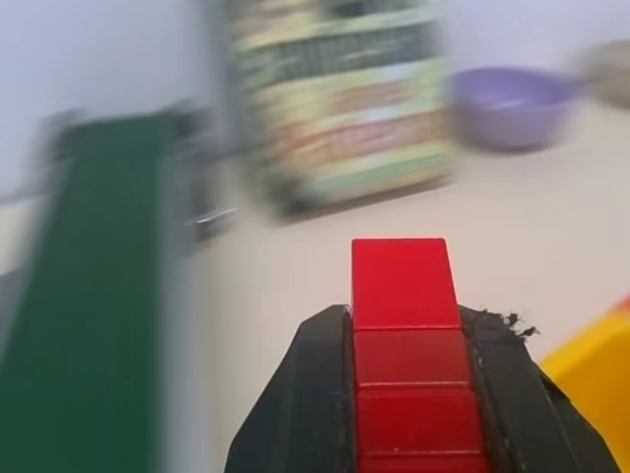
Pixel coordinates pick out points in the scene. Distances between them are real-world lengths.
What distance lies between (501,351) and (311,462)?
3.3 cm

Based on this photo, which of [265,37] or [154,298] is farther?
[265,37]

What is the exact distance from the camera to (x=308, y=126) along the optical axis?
0.436 m

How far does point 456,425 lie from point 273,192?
1.273ft

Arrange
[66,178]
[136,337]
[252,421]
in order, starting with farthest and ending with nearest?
[66,178] → [136,337] → [252,421]

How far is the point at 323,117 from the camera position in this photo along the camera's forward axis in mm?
437

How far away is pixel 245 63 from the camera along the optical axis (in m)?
0.417

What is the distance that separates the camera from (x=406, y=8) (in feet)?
1.440

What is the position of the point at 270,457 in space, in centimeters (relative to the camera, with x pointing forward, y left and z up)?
(6.1, 0.5, -2.5)

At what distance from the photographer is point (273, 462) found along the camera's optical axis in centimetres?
6.0

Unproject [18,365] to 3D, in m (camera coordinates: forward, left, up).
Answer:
(0.245, 0.133, -0.058)

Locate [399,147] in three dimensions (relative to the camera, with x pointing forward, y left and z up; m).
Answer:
(0.465, -0.072, 0.076)

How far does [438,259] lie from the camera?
3.73 inches

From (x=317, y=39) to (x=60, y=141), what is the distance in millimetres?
214

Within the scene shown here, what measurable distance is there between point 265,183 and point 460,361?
1.272ft

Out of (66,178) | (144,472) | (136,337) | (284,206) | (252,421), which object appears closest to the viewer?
(252,421)

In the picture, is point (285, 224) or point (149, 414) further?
point (285, 224)

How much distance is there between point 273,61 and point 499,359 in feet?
1.252

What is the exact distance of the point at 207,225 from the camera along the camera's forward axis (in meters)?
0.453

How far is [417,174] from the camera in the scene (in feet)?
1.575

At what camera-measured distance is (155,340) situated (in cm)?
25.4

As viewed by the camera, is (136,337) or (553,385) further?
(136,337)

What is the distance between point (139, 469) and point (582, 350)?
182 millimetres
